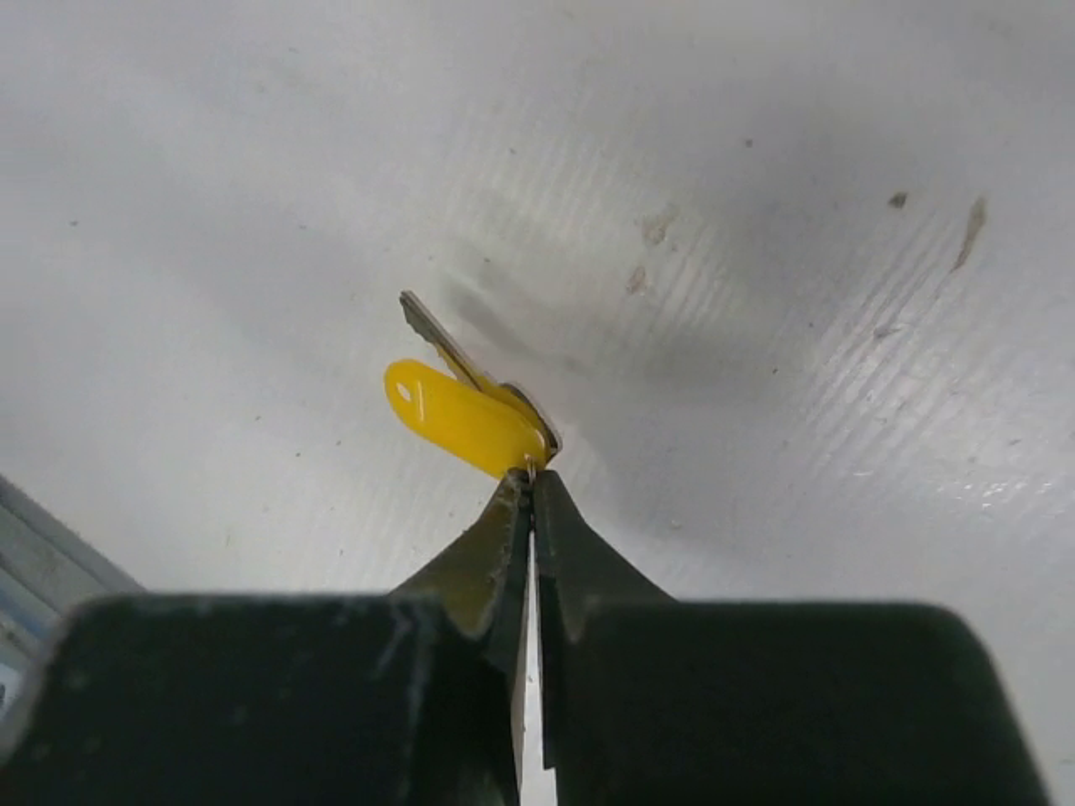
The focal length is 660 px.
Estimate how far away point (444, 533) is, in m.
0.198
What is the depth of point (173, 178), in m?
0.204
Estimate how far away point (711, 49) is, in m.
0.150
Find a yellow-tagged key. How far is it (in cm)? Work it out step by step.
Location: (479, 429)
Edges: (447, 451), (479, 392)
Size in the image = √((479 - 447)² + (451 - 392)²) = 67 px
Actual size ≈ 1.7 cm
Distance from the camera = focal length × actual size / size in the image = 660 × 1.7 / 67 = 16.7 cm
